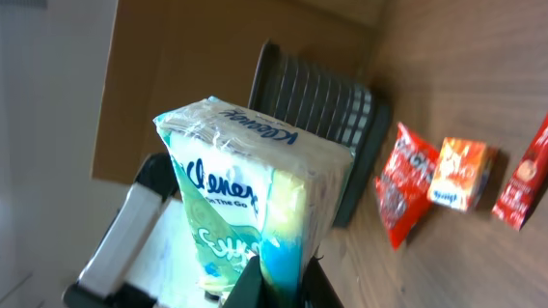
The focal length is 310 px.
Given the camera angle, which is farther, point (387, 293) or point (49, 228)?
point (49, 228)

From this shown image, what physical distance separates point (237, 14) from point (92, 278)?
73.2 cm

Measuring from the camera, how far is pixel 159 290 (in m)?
2.857

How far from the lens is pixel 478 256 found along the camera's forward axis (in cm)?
31.3

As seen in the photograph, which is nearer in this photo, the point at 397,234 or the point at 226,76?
the point at 397,234

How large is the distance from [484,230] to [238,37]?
788mm

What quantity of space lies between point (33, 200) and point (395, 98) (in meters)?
2.932

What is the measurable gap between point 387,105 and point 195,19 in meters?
0.594

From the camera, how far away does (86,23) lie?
224.4cm

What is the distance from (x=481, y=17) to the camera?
0.399m

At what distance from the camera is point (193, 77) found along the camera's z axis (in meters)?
0.935

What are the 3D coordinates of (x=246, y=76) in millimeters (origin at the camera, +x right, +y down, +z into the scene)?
(-81, -229, 933)

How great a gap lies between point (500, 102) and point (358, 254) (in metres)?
0.389

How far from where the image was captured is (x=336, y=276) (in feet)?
2.331

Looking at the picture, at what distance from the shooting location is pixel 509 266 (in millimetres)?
274

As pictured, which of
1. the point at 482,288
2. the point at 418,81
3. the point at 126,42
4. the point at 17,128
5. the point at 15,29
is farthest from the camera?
the point at 17,128

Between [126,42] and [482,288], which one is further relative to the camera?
[126,42]

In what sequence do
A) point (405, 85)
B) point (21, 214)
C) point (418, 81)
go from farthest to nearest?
point (21, 214) > point (405, 85) > point (418, 81)

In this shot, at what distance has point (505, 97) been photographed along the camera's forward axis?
12.93 inches

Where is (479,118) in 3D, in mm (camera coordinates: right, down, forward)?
(244, -42, 360)

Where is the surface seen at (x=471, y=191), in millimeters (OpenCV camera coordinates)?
(204, 39, 315)

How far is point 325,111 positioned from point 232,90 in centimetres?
41.7

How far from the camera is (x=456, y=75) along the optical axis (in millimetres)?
428
